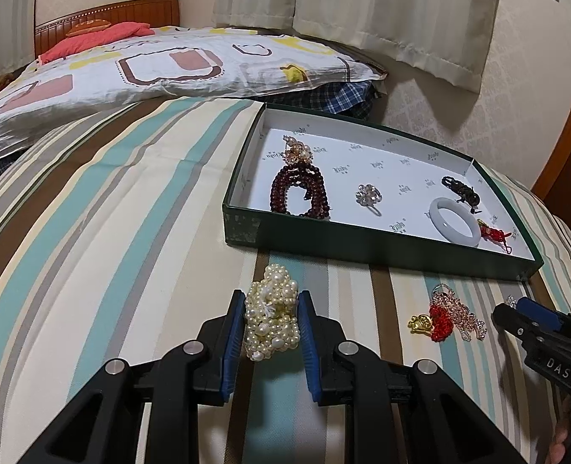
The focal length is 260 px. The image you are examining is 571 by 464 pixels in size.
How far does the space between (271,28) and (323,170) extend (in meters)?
1.234

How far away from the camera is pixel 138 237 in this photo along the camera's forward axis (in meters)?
0.170

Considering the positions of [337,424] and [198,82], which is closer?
[337,424]

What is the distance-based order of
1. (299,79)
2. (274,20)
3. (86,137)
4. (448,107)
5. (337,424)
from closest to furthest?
(337,424) < (86,137) < (299,79) < (448,107) < (274,20)

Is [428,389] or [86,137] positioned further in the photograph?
[86,137]

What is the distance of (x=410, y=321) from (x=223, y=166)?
0.212m

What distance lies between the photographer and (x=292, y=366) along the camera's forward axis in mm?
129

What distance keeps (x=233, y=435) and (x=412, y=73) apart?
111.0 centimetres

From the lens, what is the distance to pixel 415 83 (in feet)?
2.602

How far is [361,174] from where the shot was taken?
0.277 m

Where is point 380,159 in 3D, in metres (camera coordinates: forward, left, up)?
(0.314, -0.124, 0.094)

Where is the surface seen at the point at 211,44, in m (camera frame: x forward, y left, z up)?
(0.633, 0.221, 0.585)

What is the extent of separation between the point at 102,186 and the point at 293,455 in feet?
0.853

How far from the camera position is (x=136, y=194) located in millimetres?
201

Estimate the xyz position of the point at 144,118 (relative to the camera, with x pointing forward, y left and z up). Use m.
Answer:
(0.321, 0.208, 0.170)

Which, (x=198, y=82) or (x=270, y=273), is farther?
(x=198, y=82)

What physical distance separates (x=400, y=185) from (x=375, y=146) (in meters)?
0.085

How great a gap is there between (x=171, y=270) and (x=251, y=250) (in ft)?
0.186

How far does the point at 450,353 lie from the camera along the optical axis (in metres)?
0.142

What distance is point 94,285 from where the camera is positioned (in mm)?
136

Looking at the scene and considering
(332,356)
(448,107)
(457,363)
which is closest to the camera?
(332,356)

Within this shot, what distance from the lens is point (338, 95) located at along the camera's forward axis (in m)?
0.783

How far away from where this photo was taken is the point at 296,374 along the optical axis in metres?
0.126
